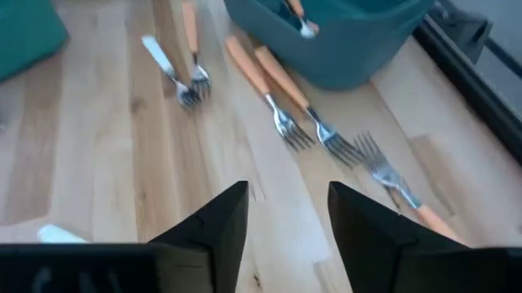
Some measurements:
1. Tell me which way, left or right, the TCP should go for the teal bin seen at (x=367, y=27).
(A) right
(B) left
(A) right
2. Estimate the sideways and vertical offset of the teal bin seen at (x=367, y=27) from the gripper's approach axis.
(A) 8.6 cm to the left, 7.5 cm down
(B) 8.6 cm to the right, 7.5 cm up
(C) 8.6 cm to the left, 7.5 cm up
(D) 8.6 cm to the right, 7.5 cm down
(B) 8.6 cm to the right, 7.5 cm up
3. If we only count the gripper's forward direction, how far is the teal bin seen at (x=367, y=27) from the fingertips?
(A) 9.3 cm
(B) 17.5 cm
(B) 17.5 cm
